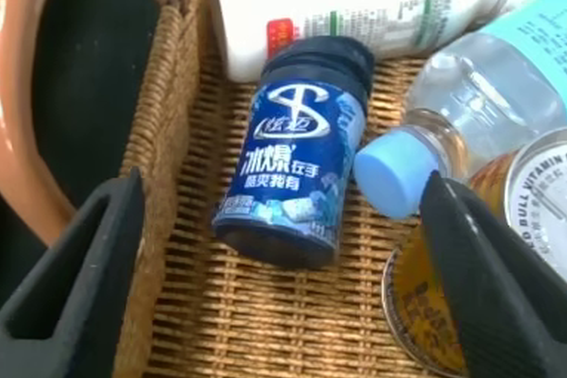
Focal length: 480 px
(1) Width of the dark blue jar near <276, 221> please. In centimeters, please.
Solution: 4.2 centimeters
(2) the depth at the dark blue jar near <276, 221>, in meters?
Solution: 0.169 meters
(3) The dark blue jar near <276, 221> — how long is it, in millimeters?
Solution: 94 millimeters
